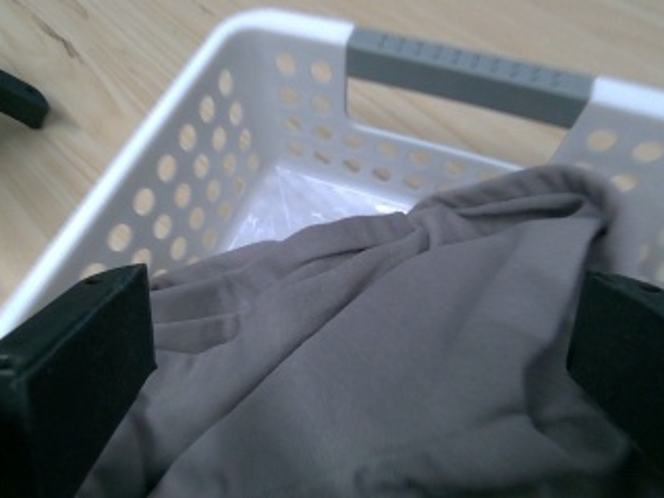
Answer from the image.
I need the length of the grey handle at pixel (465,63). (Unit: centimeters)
Around 7.7 cm long.
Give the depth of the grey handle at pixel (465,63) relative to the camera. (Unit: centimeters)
Close to 14.6 cm.
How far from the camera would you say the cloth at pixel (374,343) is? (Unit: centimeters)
Roughly 14.6 cm from the viewpoint.
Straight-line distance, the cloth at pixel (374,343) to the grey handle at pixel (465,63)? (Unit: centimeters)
Close to 9.6 cm.
